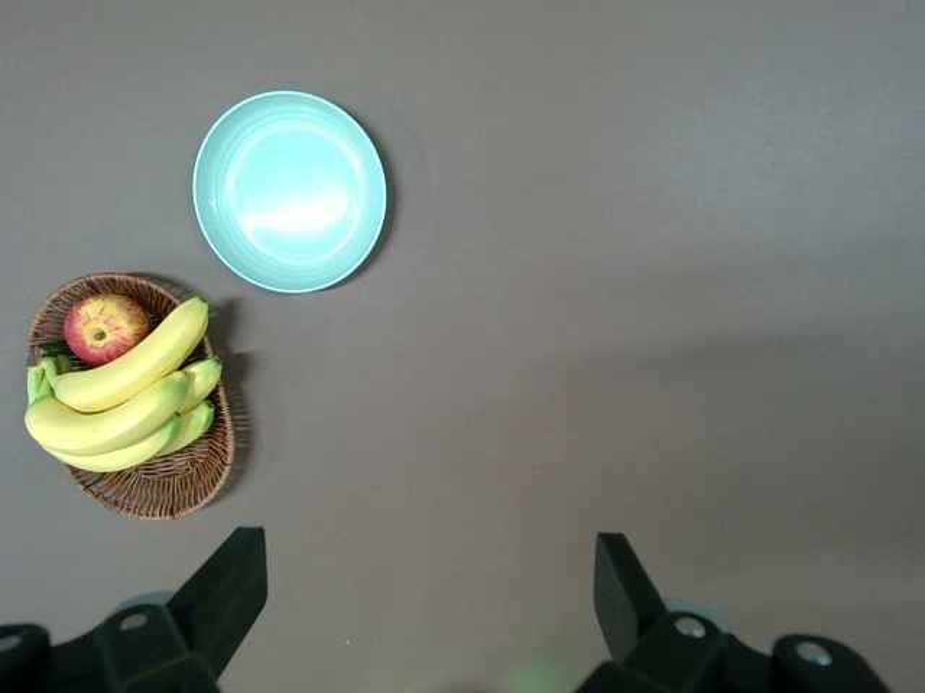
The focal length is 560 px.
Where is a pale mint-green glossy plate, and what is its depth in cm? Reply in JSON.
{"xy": [291, 198], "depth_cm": 58.4}
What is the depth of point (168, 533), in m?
0.67
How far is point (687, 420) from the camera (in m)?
0.62
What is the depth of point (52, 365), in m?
0.57
